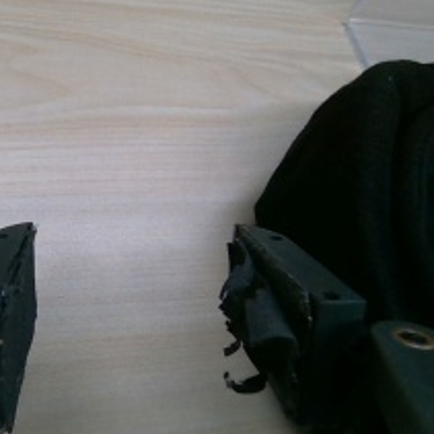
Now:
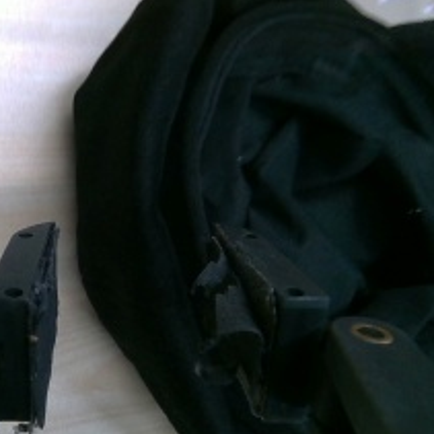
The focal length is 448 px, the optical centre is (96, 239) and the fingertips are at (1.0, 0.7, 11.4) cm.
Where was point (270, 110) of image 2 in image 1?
out of view
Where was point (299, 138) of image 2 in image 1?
out of view
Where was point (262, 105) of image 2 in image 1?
out of view
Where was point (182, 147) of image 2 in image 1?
[405, 232]
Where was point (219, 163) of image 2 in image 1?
out of view
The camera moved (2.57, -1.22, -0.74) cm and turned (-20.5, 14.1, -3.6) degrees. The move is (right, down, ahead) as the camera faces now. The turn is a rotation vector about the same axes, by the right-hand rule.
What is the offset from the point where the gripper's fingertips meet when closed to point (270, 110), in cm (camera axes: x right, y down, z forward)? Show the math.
Same point in image 1: out of view, so can't triangulate
Depth ≈ 18.6 cm
Right of the camera = (x - centre x) · depth / focal length = (270 - 96) · 18.6 / 448 = 7.2 cm
Down from the camera = (y - centre y) · depth / focal length = (110 - 239) · 18.6 / 448 = -5.4 cm
From the fingertips = (right, down, depth) - fingertips = (7.2, -5.4, 18.6) - (1.0, 0.7, 11.4) = (6.2, -6.1, 7.2) cm
Between the fingers? no
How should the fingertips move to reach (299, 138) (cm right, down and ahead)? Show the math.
Same point in image 1: out of view, so can't triangulate
Depth ≈ 18.9 cm
Right of the camera = (x - centre x) · depth / focal length = (299 - 96) · 18.9 / 448 = 8.6 cm
Down from the camera = (y - centre y) · depth / focal length = (138 - 239) · 18.9 / 448 = -4.3 cm
From the fingertips = (right, down, depth) - fingertips = (8.6, -4.3, 18.9) - (1.0, 0.7, 11.4) = (7.6, -5.0, 7.5) cm
Between the fingers? no
